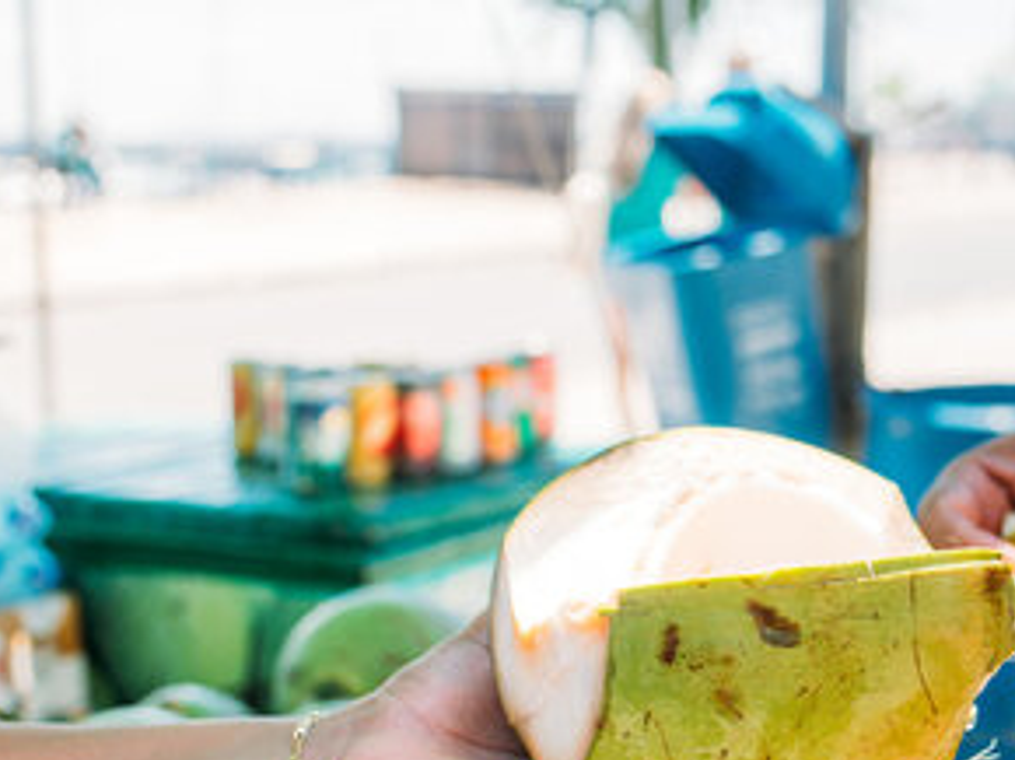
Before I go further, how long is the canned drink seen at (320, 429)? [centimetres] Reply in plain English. It comes to about 12 centimeters.
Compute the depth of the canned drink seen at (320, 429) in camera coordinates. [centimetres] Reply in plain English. It's 251 centimeters away.
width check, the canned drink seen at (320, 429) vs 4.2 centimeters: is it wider yep
